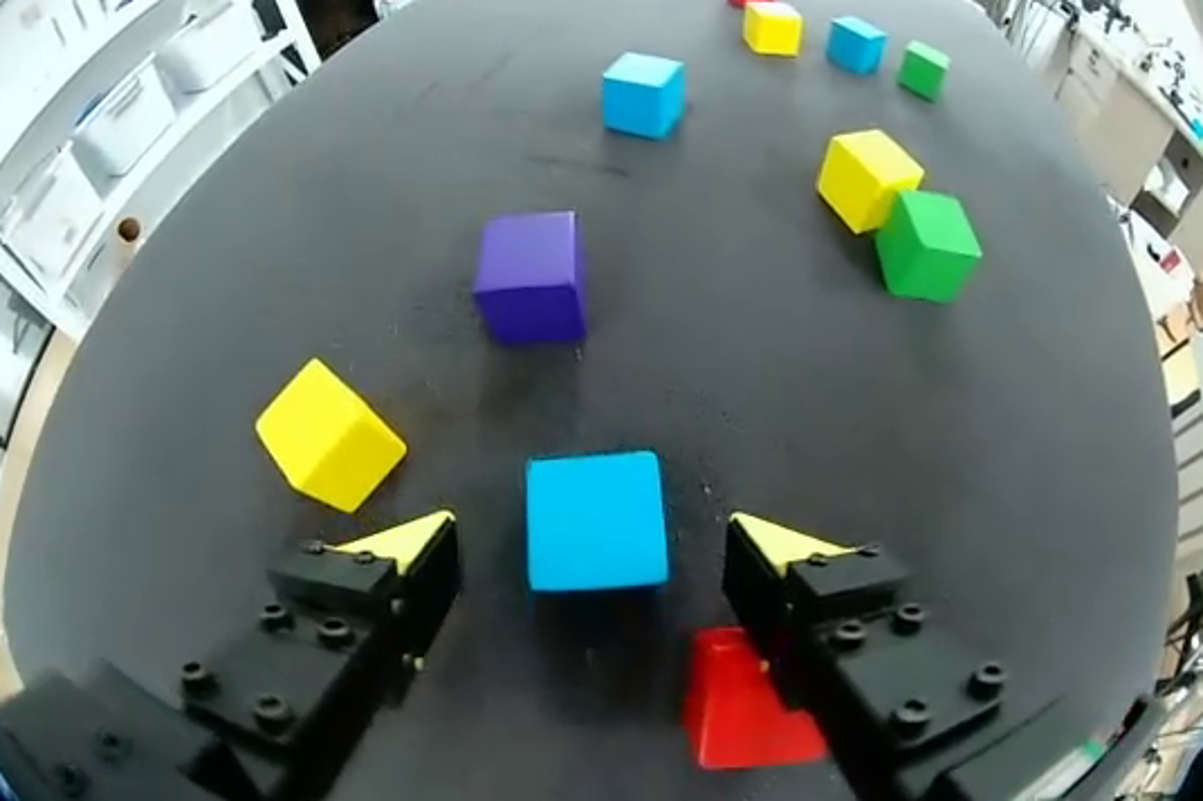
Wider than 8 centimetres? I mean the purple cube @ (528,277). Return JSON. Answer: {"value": false}
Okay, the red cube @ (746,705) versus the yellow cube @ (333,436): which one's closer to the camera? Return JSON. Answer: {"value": "red cube"}
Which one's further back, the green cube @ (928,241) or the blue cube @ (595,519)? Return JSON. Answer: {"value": "green cube"}
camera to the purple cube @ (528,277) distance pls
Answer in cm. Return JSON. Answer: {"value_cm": 13.4}
